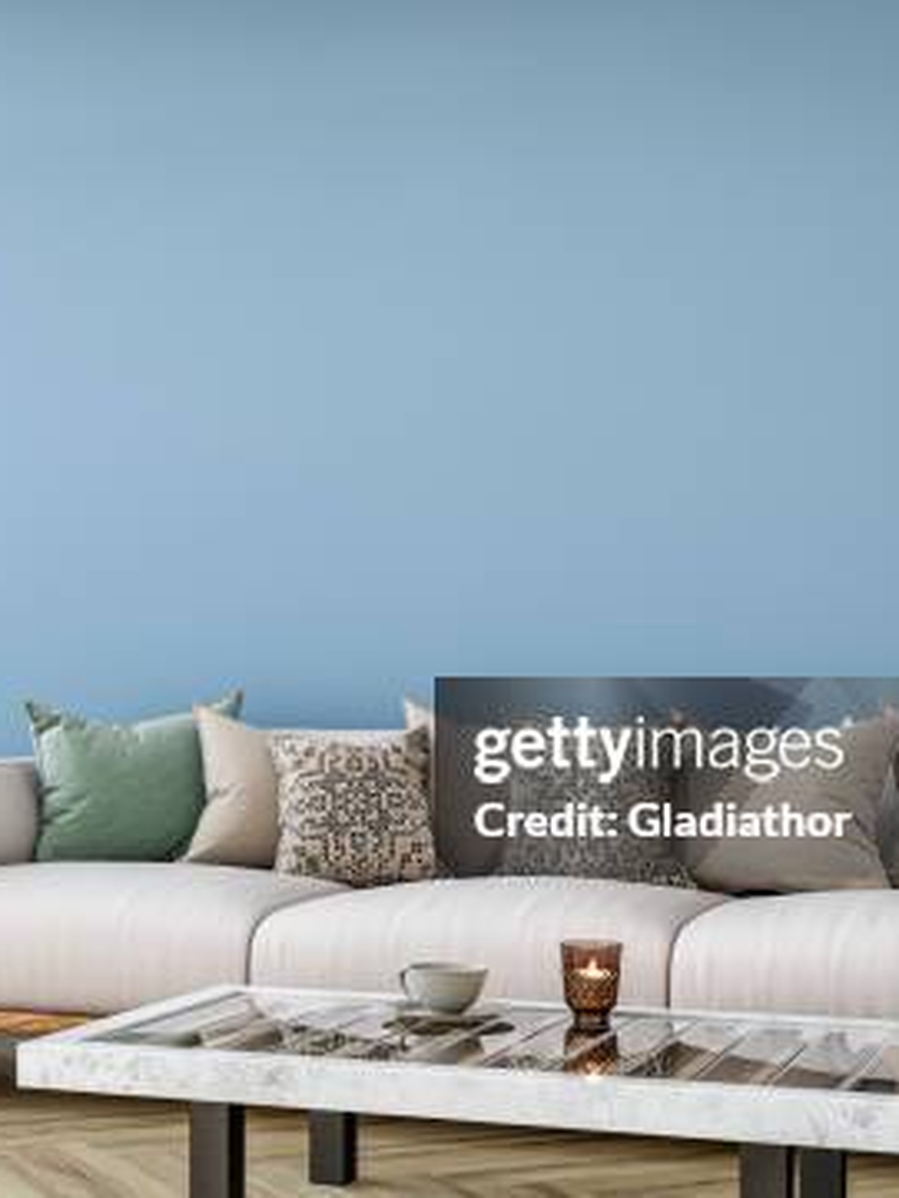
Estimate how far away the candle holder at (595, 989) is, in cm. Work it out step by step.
Edges: (591, 938), (591, 1030)
Actual span ≈ 13.4 cm
Span in the image = 1030 - 938 = 92 px
Focal length ≈ 2260 px
Depth = focal length × actual span / span in the image = 2260 × 13.4 / 92 = 329.2 cm
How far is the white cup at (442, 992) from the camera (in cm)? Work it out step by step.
Edges: (398, 979), (485, 983)
Actual span ≈ 13.1 cm
Span in the image = √((485 - 398)² + (983 - 979)²) = 87 px
Depth = focal length × actual span / span in the image = 2260 × 13.1 / 87 = 340.3 cm
